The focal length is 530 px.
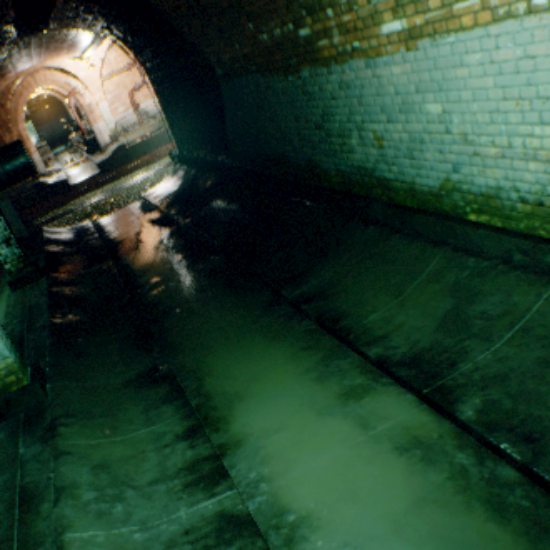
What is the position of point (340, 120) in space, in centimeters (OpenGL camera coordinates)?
(70, 177, -685)

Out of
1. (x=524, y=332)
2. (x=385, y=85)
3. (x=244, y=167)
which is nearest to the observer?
(x=524, y=332)

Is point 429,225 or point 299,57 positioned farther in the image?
point 299,57

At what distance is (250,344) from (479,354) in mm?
2459

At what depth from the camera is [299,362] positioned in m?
5.50

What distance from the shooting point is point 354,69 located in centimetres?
614

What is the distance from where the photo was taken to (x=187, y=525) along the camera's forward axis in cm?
368

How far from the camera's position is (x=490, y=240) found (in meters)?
5.22

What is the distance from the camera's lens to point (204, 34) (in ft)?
30.7

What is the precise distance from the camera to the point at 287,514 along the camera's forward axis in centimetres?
376

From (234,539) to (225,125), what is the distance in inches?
340

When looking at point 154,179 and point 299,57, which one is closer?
point 299,57

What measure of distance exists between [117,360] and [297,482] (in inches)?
127

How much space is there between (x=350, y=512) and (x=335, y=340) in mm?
2228

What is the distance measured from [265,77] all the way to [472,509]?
6.50 meters

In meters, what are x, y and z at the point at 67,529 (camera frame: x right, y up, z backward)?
(-1.52, -1.86, -3.51)

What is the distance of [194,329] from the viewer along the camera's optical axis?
272 inches

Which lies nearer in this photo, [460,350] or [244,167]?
[460,350]

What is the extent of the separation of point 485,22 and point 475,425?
290cm

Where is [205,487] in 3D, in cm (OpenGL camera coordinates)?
(-56, -169, -402)

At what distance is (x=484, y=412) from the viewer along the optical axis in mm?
4014

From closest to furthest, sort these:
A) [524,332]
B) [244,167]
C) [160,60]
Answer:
[524,332] → [244,167] → [160,60]

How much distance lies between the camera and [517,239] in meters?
4.93
